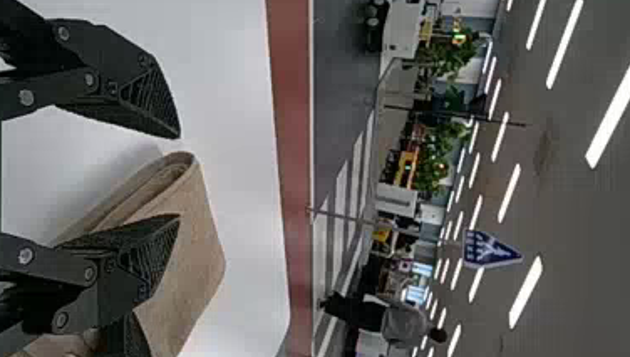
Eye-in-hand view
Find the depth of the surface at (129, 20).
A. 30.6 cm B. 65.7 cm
A.

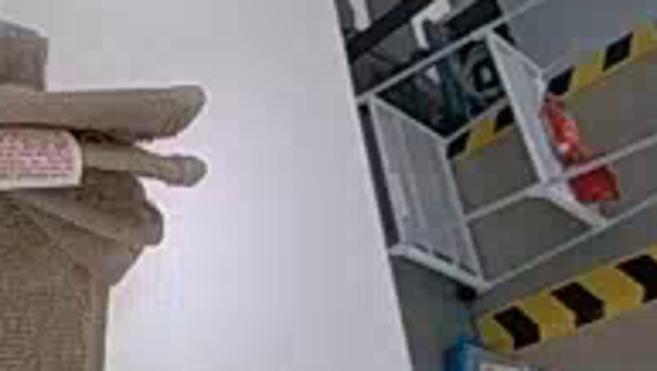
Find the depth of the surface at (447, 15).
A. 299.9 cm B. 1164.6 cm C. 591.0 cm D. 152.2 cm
A.

